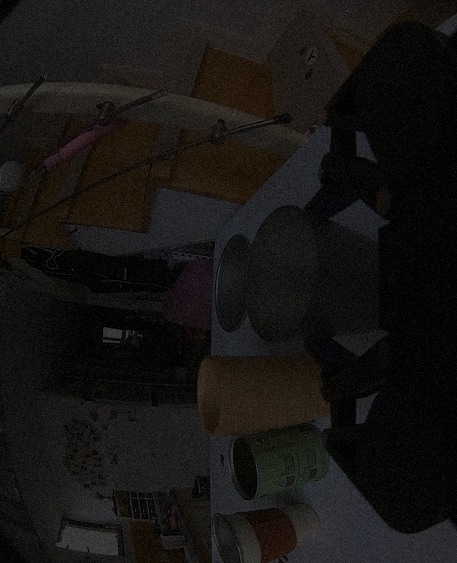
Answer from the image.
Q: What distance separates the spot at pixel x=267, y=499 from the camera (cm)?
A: ~27.6 centimetres.
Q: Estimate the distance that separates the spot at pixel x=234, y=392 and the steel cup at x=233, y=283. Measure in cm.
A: ~10.4 centimetres.
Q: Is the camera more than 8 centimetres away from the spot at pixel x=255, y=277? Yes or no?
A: Yes.
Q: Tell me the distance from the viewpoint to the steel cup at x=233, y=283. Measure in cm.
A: ~24.5 centimetres.
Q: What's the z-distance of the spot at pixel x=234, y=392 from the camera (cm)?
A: ~17.6 centimetres.
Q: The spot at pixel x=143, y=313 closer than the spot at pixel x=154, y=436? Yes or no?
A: No.
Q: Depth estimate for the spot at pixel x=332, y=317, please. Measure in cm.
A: ~10.7 centimetres.
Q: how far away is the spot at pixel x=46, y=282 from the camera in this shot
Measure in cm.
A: ~130.2 centimetres.
